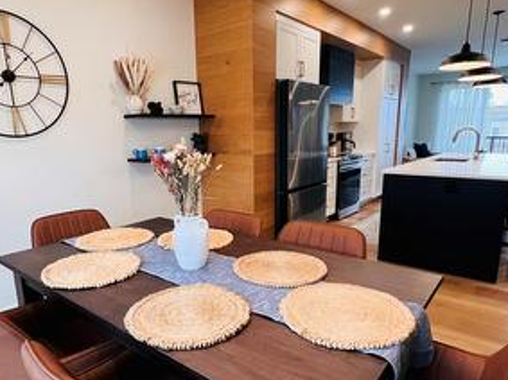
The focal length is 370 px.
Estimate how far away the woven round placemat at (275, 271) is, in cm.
146.2
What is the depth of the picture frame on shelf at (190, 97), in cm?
349.6
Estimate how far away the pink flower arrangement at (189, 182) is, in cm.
142.2
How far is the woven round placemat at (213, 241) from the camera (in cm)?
186.6
